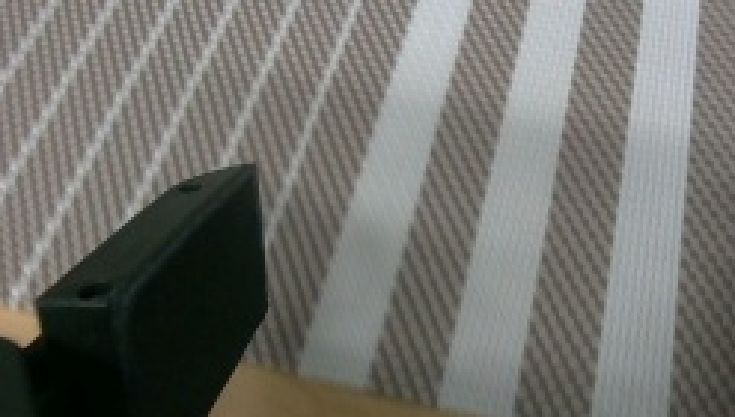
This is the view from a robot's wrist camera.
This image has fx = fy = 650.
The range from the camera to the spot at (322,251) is 4.4 inches.
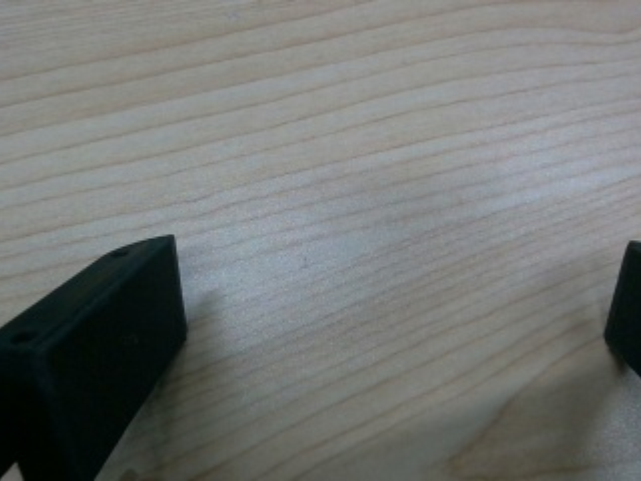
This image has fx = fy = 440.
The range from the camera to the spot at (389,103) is 4.9 inches.
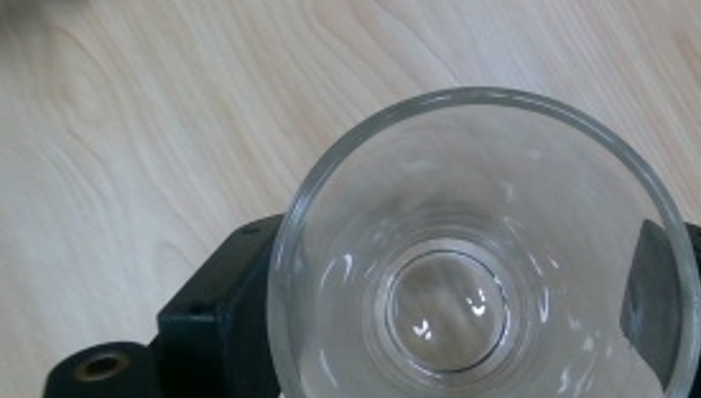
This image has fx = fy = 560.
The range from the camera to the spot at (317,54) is 8.9 inches.
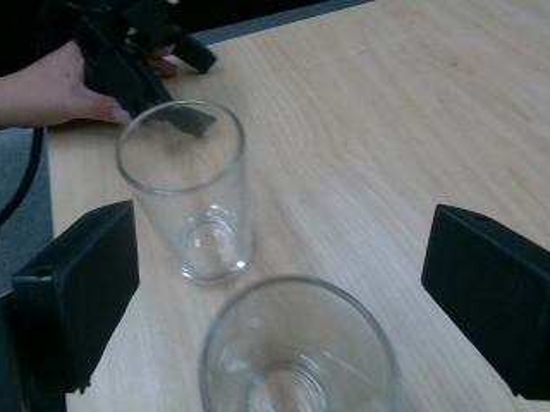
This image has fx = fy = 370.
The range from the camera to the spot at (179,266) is 9.4 inches.
